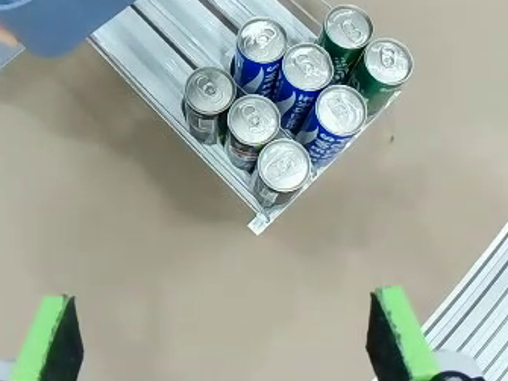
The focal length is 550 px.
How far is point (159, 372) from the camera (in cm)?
57.4
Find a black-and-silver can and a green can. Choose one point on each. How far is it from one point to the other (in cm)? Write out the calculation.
Black-and-silver can: pixel (211, 88), depth ≈ 53.9 cm
Green can: pixel (385, 66), depth ≈ 53.3 cm
Offset in the image plane ≈ 17.7 cm
Depth offset = 53.9 − 53.3 = 0.6 cm
Distance = √(offset in the image plane² + depth offset²) = √(17.7² + 0.6²) = 17.7 cm
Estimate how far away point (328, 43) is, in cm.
54.7
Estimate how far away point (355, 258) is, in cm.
61.7
